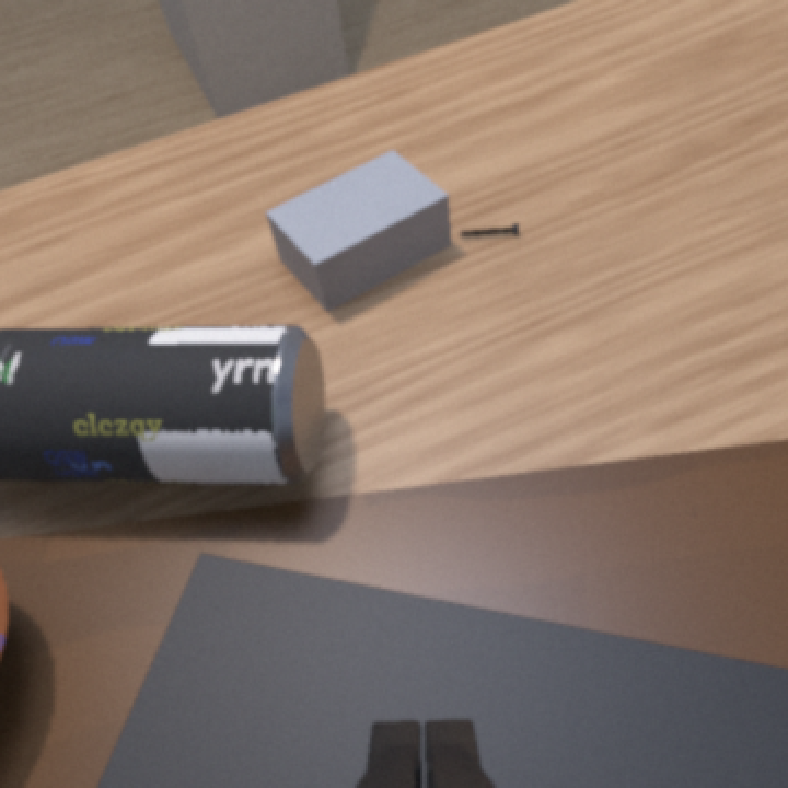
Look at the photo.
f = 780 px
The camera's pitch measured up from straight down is 38 degrees.
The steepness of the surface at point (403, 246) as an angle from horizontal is 90 degrees.
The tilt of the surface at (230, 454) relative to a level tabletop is 73 degrees.
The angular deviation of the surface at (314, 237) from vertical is 90 degrees.
